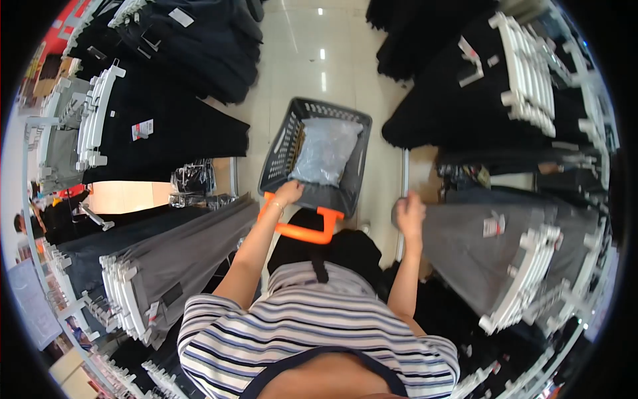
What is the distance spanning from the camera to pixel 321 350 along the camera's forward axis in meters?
0.18

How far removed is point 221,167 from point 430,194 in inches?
61.07

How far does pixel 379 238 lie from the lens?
1352 mm

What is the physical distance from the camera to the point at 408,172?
1344mm

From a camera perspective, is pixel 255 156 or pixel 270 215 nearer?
pixel 270 215

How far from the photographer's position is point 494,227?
0.41 m

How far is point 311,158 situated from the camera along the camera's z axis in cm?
117.1

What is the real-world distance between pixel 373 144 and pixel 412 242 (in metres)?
1.10

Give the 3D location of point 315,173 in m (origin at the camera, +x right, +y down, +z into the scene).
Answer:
(0.008, -0.153, 1.173)

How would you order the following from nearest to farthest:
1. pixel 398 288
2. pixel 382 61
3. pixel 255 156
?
pixel 398 288 < pixel 382 61 < pixel 255 156

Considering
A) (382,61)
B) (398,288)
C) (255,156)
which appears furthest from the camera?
(255,156)

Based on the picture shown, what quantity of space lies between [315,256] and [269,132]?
1121mm

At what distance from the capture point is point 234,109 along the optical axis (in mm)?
1357

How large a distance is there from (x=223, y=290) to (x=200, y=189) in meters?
1.30

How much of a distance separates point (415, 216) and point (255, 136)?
4.078 feet

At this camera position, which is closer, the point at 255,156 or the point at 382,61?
the point at 382,61

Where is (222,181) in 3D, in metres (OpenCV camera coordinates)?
(-0.676, -0.137, 1.410)

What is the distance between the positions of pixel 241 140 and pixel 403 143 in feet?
3.48

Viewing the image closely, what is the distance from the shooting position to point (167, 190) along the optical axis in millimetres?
1408

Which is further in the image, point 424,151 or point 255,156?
point 255,156

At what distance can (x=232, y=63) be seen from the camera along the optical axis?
91.4 cm

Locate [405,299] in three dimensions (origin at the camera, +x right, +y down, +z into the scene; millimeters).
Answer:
(216, 237, 410)

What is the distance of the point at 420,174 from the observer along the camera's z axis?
1.31 metres
